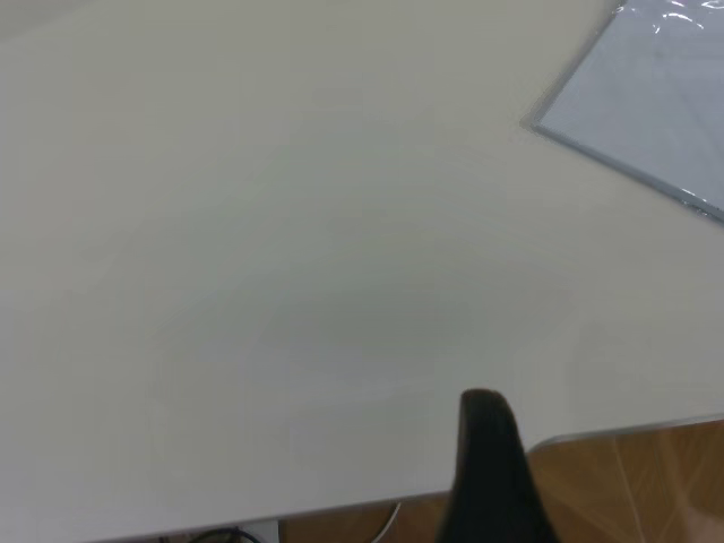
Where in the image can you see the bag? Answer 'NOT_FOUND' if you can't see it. [656, 102]
